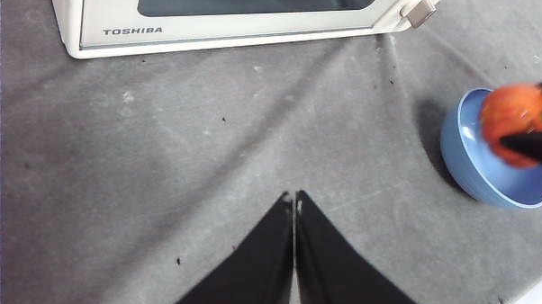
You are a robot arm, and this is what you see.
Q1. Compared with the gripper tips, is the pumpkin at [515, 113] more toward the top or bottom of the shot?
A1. Top

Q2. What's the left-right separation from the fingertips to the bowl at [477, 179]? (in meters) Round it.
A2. 0.18 meters to the right

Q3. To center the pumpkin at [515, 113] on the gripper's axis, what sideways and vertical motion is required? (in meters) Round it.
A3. 0.19 meters to the right, 0.06 meters down

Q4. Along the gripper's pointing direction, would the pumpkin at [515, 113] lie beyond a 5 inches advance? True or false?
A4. True

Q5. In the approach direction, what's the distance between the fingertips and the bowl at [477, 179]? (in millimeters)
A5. Roughly 245 millimeters

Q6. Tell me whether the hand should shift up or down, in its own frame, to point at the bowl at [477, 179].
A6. Down

